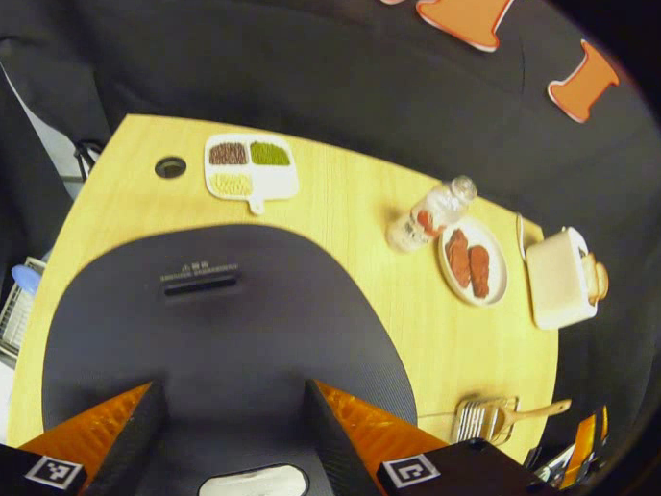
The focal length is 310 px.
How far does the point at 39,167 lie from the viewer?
629 mm

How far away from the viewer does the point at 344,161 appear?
61.0 centimetres

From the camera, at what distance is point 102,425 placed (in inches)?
3.15

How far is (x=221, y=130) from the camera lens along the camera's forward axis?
529 mm

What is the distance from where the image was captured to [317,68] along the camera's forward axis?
45.5 centimetres

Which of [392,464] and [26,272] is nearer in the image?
[392,464]

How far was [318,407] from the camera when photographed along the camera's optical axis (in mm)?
139

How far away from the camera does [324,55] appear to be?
0.42 metres

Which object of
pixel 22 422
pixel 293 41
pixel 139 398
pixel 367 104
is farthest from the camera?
pixel 367 104

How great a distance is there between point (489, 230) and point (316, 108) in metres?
0.48

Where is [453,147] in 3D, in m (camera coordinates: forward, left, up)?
(0.571, -0.270, 0.228)

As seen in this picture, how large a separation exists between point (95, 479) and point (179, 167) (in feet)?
1.67

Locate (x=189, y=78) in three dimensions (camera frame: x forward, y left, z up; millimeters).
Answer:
(467, 236, 383)

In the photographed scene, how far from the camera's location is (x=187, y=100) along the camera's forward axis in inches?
20.52

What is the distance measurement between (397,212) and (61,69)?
2.832 feet

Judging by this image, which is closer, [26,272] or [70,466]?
[70,466]

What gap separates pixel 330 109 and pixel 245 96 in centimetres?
16.7
